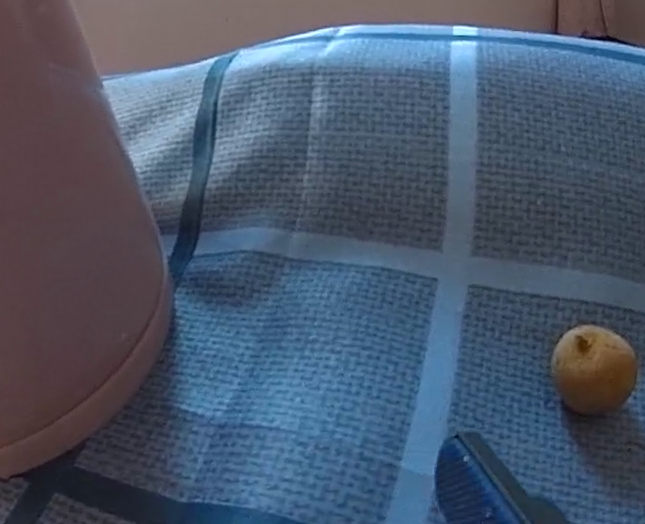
I need the actual distance from the surface at (x=236, y=110) to the surface at (x=141, y=281), not the on-screen one.
approximately 0.09 m
Say the depth of the surface at (x=183, y=120).
approximately 0.24 m
For my depth test, please say which of the surface at (x=236, y=110) and the surface at (x=141, y=281) is the farther object.
the surface at (x=236, y=110)
